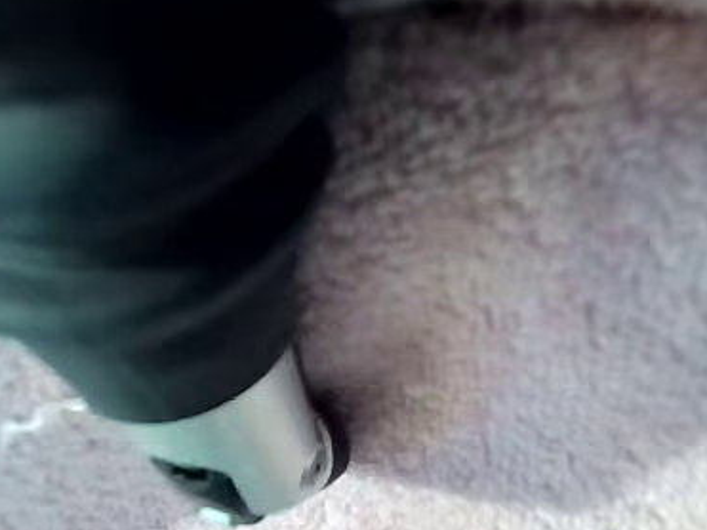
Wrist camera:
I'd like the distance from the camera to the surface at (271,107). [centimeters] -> 8.1 centimeters
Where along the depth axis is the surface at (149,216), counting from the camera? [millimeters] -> 80 millimeters
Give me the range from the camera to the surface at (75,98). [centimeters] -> 6.7 centimeters
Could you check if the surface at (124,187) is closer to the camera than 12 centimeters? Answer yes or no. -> yes
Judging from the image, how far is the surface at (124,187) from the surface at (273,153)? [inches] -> 0.8 inches
